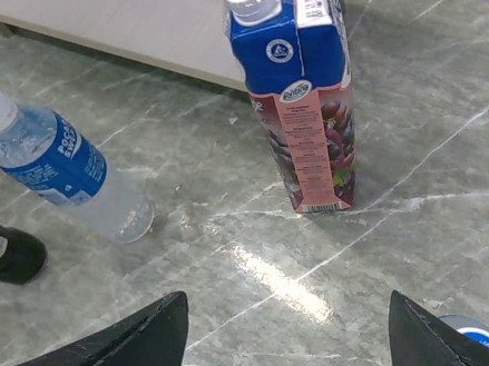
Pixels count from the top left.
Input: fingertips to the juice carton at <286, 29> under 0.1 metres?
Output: no
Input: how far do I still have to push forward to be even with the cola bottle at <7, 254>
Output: Something like 0.199 metres.
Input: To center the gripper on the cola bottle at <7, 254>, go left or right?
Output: Pretty sure it's left.
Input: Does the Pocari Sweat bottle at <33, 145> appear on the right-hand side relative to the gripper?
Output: no
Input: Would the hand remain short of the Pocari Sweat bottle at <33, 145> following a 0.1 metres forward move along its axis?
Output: yes
